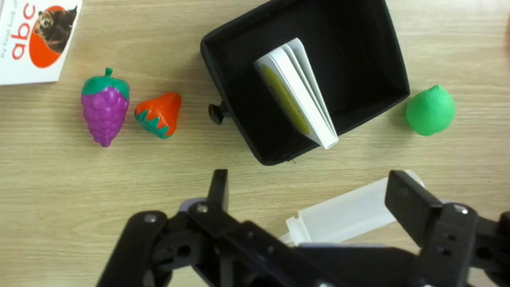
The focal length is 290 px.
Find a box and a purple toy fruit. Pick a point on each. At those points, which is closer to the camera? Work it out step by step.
Box: pixel (344, 30), depth: about 32.4 cm
Purple toy fruit: pixel (105, 91), depth: about 27.9 cm
Depths: 27.9 < 32.4
Closer: purple toy fruit
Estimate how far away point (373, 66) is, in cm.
32.8
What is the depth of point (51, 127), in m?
0.33
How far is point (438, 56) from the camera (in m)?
0.35
